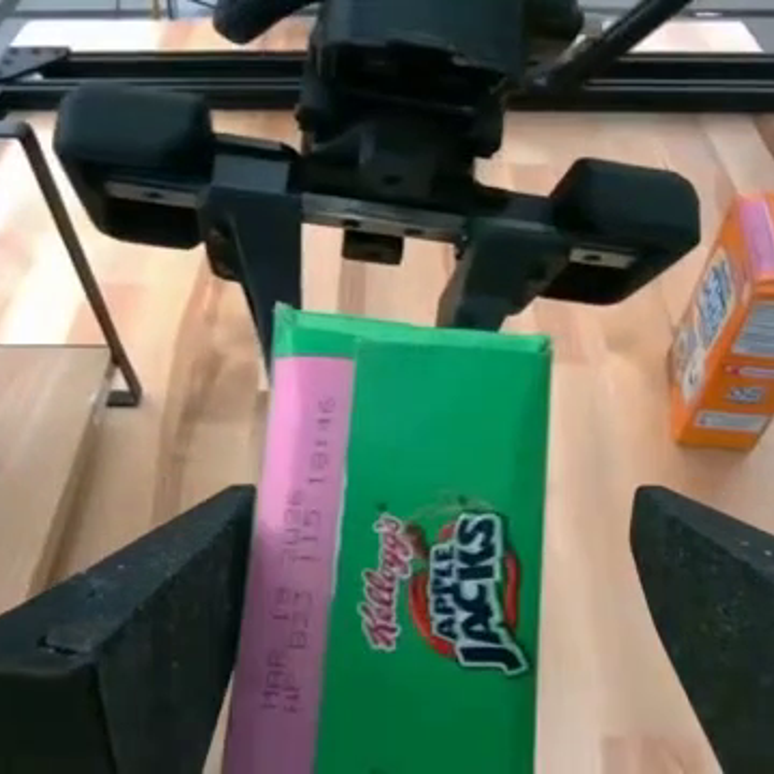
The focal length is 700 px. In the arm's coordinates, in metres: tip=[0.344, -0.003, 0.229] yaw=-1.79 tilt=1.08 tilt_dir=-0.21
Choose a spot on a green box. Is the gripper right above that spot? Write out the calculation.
Green box: pixel (400, 562)
Spot straight below the gripper: (448, 514)
Offset right in the image: about -0.008 m
Offset up in the image: about -0.018 m
Image right, in the arm's axes = (cos(yaw), sin(yaw)) = (cos(-1.79), sin(-1.79)) = (-0.217, -0.976)
Image up, in the arm's axes = (-sin(yaw), cos(yaw)) = (0.976, -0.217)
Move = offset right * image right + offset up * image up = -0.008 * (-0.217, -0.976) + (-0.018) * (0.976, -0.217) = (-0.016, 0.012) m
New position = tip + move = (0.344, -0.003) + (-0.016, 0.012) = (0.328, 0.009) m
Length of the move = sqrt((-0.016)^2 + 0.012^2) = 0.02000 m
Lined up (within 0.02 m)? 0.02000 >= 0.02, so no
